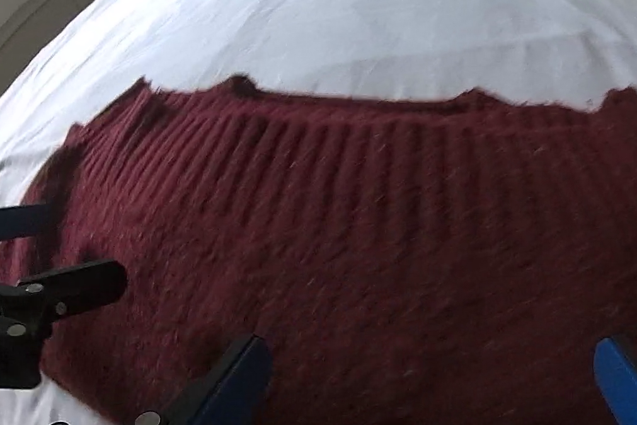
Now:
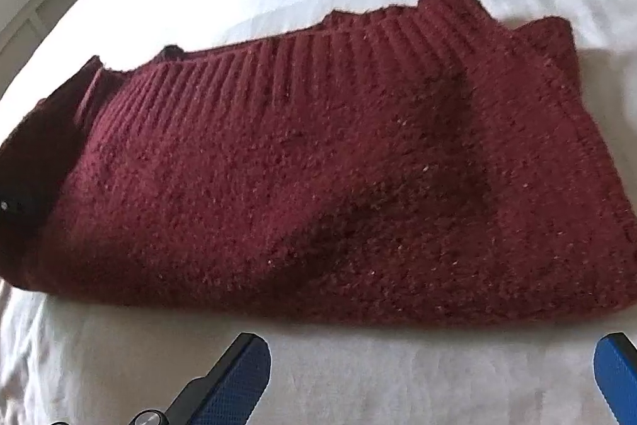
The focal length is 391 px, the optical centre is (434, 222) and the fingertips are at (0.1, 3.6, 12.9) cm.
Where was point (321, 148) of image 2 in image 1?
[505, 328]
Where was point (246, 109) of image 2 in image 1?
[383, 235]
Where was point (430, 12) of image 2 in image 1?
[616, 136]
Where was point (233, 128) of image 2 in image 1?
[364, 262]
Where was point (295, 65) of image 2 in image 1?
[451, 178]
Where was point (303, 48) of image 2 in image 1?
[459, 152]
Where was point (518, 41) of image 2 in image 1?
out of view
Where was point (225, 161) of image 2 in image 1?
[354, 314]
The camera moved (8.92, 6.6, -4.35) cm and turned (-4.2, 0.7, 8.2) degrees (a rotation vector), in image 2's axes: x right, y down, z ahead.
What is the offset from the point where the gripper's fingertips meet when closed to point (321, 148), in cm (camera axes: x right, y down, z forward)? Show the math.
Same point in image 1: (505, 328)
Lens distortion: small
Corrected for the turn = (505, 328) rotated by (4.2, -0.7, -8.2) degrees = (511, 287)
Shift in x = 511 - 321 = 190 px
Pixels from centre = 511 - 434 = 77 px
Depth = (focal length * move right - pixels from centre * move ahead) / shift = (391 * 8.92 - 77 * (-4.35)) / 190 = (3487.72 - (-334.95)) / 190 = 3822.67 / 190 = 20.1 cm
Right of the camera ≈ -6.1 cm
Down from the camera ≈ -4.0 cm
Offset = (right, down, depth) - fingertips = (-6.1, -4.0, 20.1) - (0.1, 3.6, 12.9) = (-6.2, -7.6, 7.2) cm
Between the fingers? no
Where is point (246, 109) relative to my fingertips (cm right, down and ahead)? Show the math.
Same point in image 1: (383, 235)
Lens distortion: too large to triangulate
Depth ≈ 20.8 cm
Right of the camera ≈ -11.3 cm
Down from the camera ≈ -6.8 cm
Offset = (right, down, depth) - fingertips = (-11.3, -6.8, 20.8) - (0.1, 3.6, 12.9) = (-11.4, -10.4, 7.9) cm
Between the fingers? no
